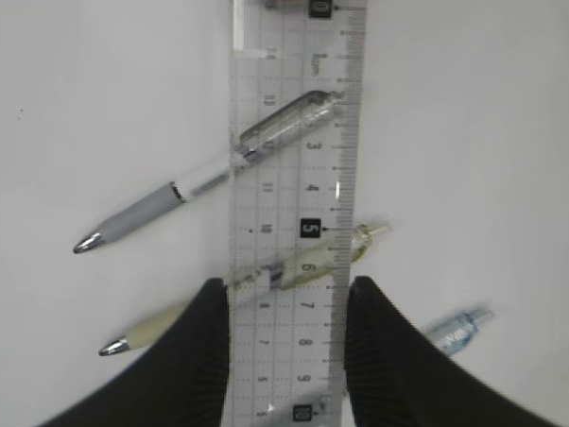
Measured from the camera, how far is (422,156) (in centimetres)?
21.8

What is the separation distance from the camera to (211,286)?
0.371 feet

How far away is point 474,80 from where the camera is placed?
0.697ft

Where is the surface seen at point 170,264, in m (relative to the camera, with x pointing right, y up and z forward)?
(-0.054, -0.024, 0.224)

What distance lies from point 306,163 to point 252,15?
0.122 ft

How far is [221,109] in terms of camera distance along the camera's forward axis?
0.691 ft

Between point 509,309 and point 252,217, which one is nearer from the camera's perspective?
point 252,217

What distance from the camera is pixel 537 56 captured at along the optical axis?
0.211 meters

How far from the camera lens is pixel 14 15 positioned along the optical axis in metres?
0.201

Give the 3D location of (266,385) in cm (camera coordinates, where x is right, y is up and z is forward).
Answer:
(-0.5, -4.6, 12.8)

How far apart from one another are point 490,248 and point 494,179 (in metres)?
0.034

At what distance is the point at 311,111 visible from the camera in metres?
0.112

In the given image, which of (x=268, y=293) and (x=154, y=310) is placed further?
(x=154, y=310)

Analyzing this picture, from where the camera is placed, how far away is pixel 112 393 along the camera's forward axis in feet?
0.237

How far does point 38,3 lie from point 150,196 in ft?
0.316

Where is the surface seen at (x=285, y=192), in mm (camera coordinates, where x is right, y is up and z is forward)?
(0, 5, 114)

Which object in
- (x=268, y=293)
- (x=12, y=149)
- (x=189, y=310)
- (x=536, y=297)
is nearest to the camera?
(x=189, y=310)

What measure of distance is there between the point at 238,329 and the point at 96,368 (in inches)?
5.51

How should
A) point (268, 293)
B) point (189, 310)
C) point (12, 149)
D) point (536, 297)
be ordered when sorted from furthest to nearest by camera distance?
point (536, 297) > point (12, 149) > point (268, 293) > point (189, 310)

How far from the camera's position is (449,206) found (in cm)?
22.3

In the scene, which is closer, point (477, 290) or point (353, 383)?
point (353, 383)

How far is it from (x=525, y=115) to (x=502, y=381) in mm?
133
